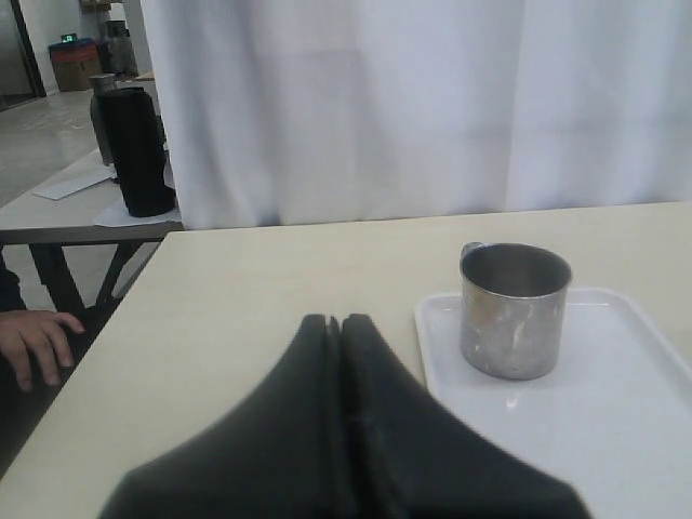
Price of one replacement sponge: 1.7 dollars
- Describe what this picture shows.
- A silver metal mug sits on a white tray on a pale table, with a white curtain behind it, dark gripper fingers in front and a person's hand at the left edge.
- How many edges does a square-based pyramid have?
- Eight edges
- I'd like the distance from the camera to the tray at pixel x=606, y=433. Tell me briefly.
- Relative to the camera, the tray at pixel x=606, y=433 sits at a depth of 37.6 centimeters.
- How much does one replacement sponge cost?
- One replacement sponge costs 1.7 dollars.
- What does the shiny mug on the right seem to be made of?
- Shiny metal, perhaps steel
